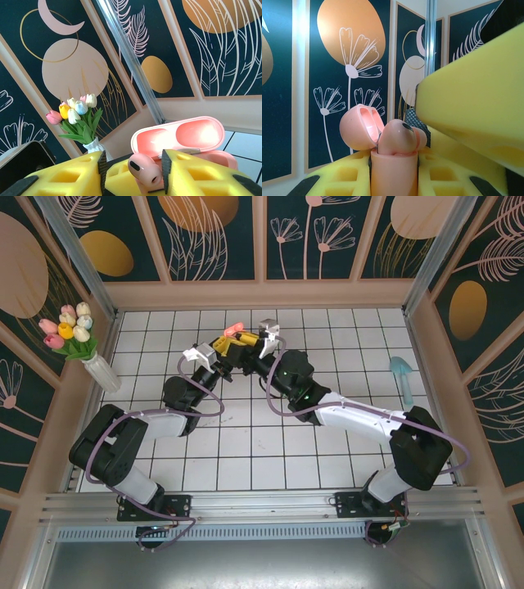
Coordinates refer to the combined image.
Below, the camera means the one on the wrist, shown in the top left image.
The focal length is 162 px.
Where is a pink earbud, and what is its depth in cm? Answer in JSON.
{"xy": [143, 168], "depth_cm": 9.4}
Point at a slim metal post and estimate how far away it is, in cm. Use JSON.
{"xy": [131, 65], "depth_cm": 74.8}
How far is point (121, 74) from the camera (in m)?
0.733
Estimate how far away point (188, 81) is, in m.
0.604
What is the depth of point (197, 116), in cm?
66.7
